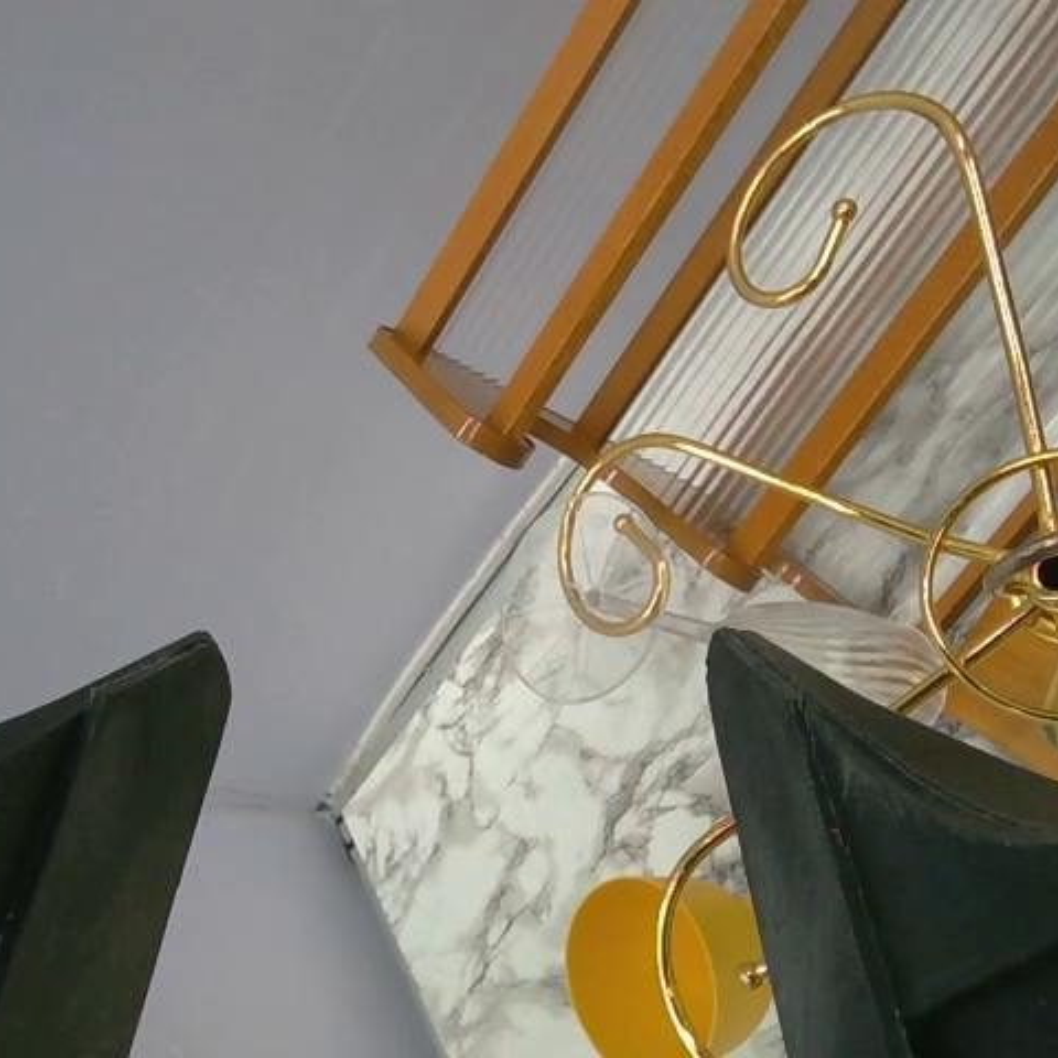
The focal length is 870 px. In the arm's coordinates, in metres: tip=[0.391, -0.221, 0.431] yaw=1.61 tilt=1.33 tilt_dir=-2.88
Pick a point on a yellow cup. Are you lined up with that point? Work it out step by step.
Yellow cup: pixel (611, 959)
Where the gripper would land, going straight down: (1040, 793)
Gap right in the picture ≈ -0.173 m
Gap up in the picture ≈ -0.075 m
Picture right, in the arm's axes = (cos(yaw), sin(yaw)) = (cos(1.61), sin(1.61)) = (-0.039, 0.999)
Picture up, in the arm's axes = (-sin(yaw), cos(yaw)) = (-0.999, -0.039)
Move = gap right × picture right + gap up × picture up = -0.173 × (-0.039, 0.999) + (-0.075) × (-0.999, -0.039) = (0.082, -0.170) m
Target = tip + move = (0.391, -0.221) + (0.082, -0.170) = (0.473, -0.391) m
Length of the move = √(0.082² + (-0.170)²) = 0.189 m
Lined up (within 0.02 m)? 0.189 ≥ 0.02, so no
